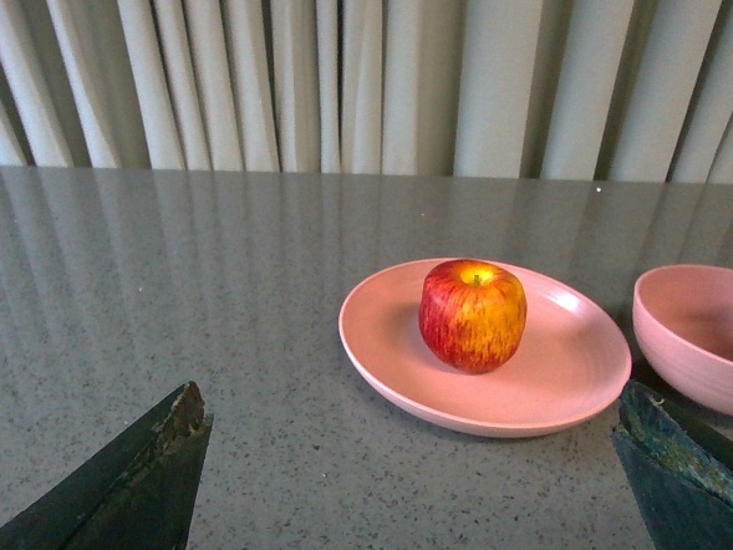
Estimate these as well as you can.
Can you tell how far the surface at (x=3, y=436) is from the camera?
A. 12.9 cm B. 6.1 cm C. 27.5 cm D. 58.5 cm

C. 27.5 cm

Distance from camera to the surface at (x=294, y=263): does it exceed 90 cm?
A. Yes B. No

B. No

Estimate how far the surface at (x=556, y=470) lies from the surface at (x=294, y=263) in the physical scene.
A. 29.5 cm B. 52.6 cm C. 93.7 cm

A. 29.5 cm

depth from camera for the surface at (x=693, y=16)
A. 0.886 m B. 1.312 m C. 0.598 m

C. 0.598 m

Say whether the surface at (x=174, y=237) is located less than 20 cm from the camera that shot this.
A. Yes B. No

B. No

